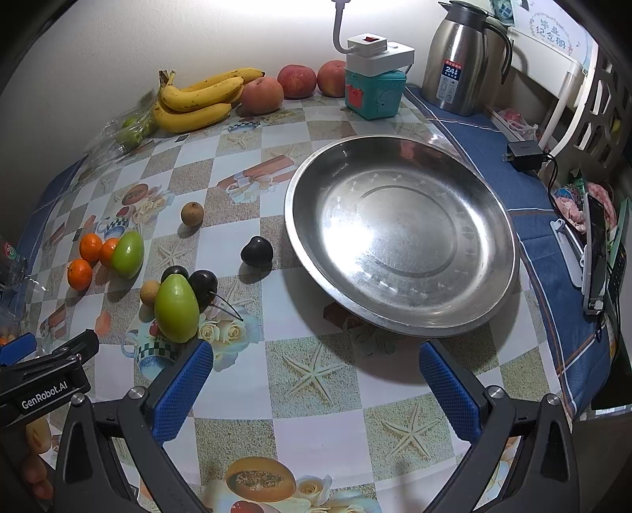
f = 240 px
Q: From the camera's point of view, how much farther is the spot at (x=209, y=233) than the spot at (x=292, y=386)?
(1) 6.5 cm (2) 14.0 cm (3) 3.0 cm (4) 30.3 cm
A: 1
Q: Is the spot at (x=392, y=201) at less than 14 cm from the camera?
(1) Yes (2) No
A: 2
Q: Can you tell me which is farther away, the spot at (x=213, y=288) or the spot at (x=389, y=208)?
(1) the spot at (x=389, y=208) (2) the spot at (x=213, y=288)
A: 1
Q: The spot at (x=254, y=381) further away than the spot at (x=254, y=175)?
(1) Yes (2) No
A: 2
